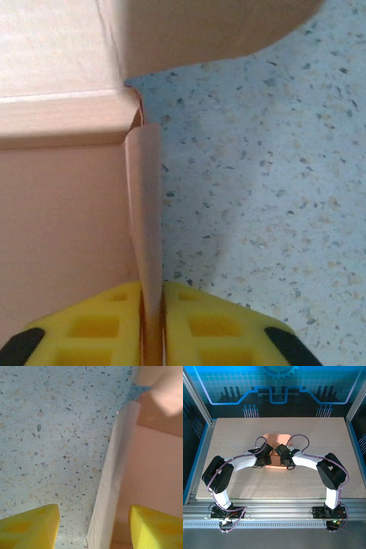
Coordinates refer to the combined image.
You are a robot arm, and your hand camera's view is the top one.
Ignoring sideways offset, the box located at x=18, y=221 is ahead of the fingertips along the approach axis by 2.9 cm.
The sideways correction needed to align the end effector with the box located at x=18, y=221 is 5.2 cm left.
